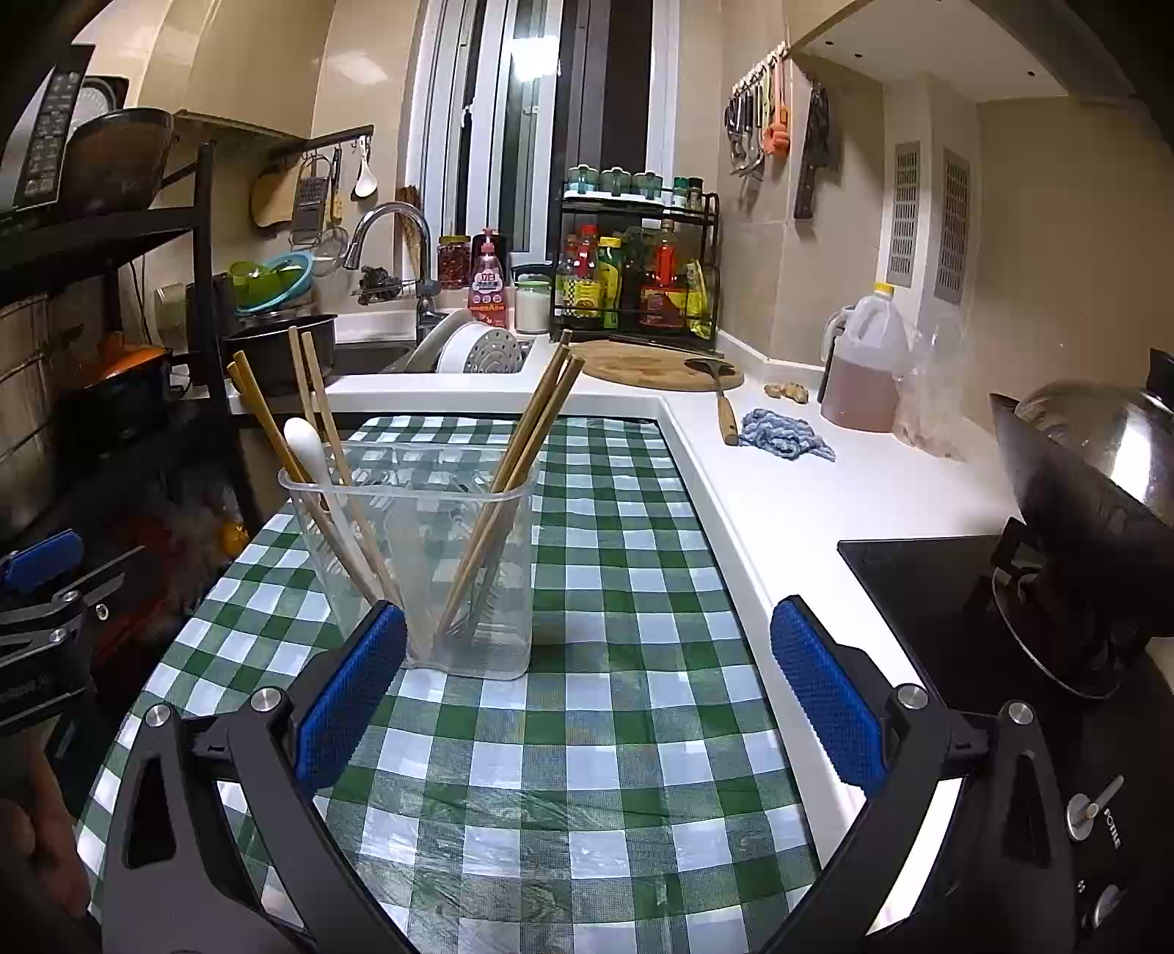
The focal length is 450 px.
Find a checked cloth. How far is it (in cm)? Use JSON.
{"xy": [609, 800], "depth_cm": 21.1}
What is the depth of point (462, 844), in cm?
17.8
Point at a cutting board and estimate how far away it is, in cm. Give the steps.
Pixel: (621, 362)
Endpoints: (582, 357), (710, 376)
Apparent span = √((710 − 582)² + (376 − 357)²) = 129 px
Real span ≈ 23.7 cm
Depth = focal length × real span / apparent span = 450 × 23.7 / 129 = 82.7 cm
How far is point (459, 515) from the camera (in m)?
0.225
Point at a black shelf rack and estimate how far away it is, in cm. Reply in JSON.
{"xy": [577, 210], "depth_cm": 96.9}
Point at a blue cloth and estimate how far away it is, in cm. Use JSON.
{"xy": [772, 432], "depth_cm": 52.8}
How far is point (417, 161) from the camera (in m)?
1.023
